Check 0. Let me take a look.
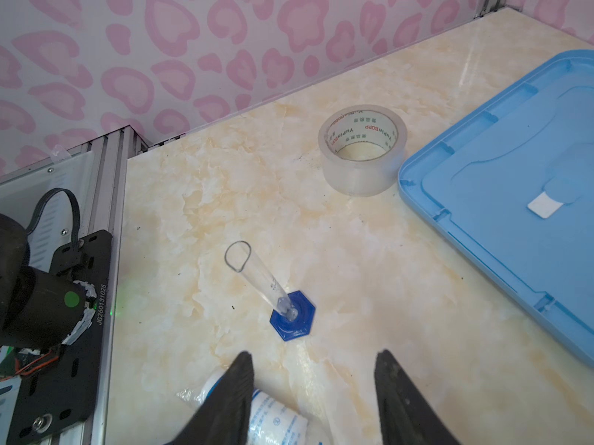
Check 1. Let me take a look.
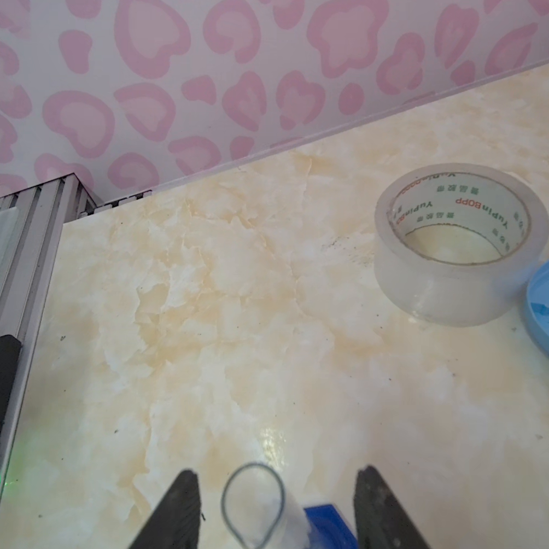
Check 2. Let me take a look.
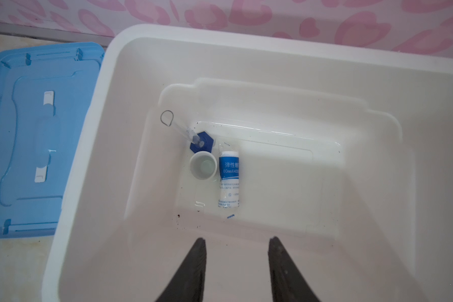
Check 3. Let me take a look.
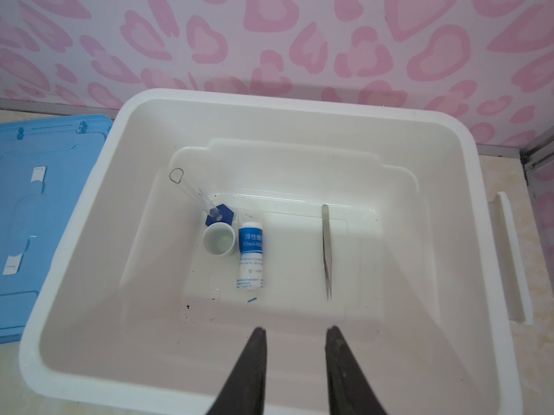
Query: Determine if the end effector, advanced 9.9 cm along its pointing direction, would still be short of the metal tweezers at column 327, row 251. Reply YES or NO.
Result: YES.
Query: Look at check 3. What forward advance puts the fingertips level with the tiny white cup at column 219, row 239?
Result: Around 21.0 cm to go.
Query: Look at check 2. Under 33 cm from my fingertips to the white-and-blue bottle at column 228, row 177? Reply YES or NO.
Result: YES.
